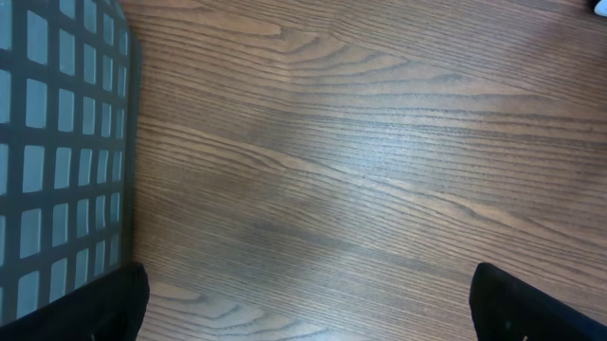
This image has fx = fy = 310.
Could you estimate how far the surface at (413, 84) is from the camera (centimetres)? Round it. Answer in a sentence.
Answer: Seen from the camera, the surface at (413, 84) lies at a depth of 31 cm.
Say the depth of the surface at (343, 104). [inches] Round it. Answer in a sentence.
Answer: Measured from the camera, the surface at (343, 104) is 12 in away.
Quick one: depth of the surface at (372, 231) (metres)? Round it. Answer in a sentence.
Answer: The surface at (372, 231) has a depth from the camera of 0.31 m.
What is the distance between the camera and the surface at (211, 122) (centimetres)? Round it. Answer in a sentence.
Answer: From where the picture was taken, the surface at (211, 122) is about 31 cm away.
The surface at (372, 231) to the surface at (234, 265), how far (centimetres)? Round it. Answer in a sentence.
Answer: Between the surface at (372, 231) and the surface at (234, 265), the distance is 14 cm.
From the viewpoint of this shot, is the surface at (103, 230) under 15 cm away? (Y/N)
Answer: N
